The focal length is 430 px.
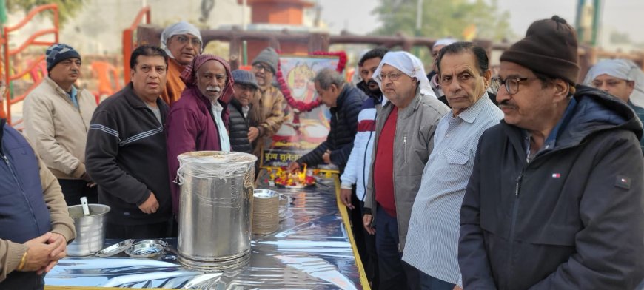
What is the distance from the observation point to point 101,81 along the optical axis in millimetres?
13273

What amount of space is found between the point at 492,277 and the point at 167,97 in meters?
2.63

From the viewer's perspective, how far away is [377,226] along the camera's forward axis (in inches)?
114

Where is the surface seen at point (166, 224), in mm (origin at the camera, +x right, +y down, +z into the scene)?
(-1039, 531, 2838)

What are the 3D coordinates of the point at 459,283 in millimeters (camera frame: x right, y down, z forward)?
(597, 604, 1851)

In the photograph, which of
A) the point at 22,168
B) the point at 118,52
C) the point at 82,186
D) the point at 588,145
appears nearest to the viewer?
the point at 588,145

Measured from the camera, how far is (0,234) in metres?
1.66

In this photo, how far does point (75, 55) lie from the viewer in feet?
11.1

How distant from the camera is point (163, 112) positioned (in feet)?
9.18

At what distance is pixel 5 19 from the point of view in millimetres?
5871

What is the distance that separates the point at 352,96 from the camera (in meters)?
4.00

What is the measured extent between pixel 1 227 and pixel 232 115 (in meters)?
2.22

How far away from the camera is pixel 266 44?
840 centimetres

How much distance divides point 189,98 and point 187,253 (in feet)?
3.26

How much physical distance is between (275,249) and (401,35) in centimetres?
658

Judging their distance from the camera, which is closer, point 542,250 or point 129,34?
point 542,250

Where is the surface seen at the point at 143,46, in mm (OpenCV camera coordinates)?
(-1131, -623, 2703)

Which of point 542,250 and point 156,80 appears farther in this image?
point 156,80

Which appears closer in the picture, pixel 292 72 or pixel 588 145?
pixel 588 145

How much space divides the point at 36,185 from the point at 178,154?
771 mm

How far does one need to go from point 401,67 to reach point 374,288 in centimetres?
194

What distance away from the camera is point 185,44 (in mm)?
3463

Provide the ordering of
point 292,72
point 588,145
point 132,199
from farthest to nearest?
point 292,72, point 132,199, point 588,145
